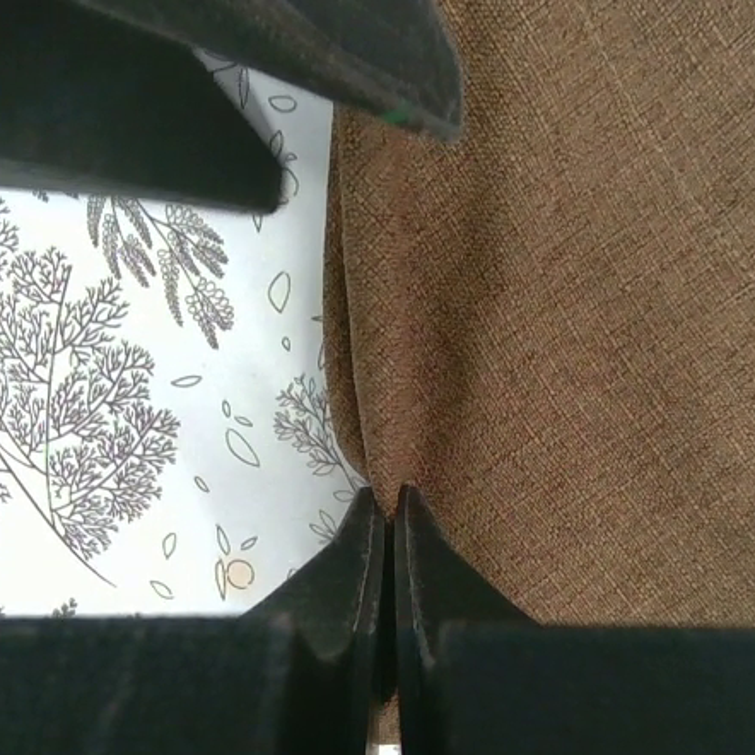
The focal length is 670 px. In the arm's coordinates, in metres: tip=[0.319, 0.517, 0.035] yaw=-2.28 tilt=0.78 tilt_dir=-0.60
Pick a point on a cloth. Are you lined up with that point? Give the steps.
Cloth: at (672, 308)
Going straight down, the gripper lands at: (397, 493)
Offset right in the picture ≈ 0.061 m
Offset up in the picture ≈ 0.043 m
Picture right, in the arm's axes = (cos(yaw), sin(yaw)) = (cos(-2.28), sin(-2.28)) = (-0.651, -0.759)
Picture up, in the arm's axes = (-sin(yaw), cos(yaw)) = (0.759, -0.651)
Move = offset right × picture right + offset up × picture up = 0.061 × (-0.651, -0.759) + 0.043 × (0.759, -0.651) = (-0.007, -0.074) m
New position = tip + move = (0.319, 0.517) + (-0.007, -0.074) = (0.312, 0.443) m
Length of the move = √((-0.007)² + (-0.074)²) = 0.074 m
Lined up (within 0.02 m)? 0.074 ≥ 0.02, so no
